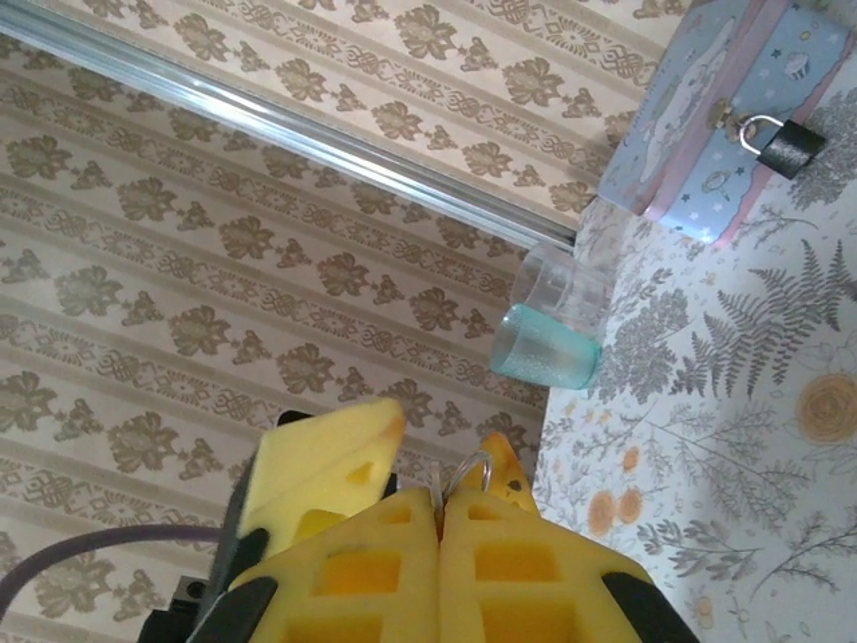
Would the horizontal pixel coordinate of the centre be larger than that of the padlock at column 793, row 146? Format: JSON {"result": "no"}
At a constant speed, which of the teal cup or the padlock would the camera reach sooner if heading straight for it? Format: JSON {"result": "the padlock"}
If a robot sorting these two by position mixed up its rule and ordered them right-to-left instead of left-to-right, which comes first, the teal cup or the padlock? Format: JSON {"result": "the padlock"}
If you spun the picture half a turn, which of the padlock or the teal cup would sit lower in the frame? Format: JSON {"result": "the padlock"}
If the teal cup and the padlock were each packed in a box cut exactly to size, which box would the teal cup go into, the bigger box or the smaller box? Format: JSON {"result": "the bigger box"}
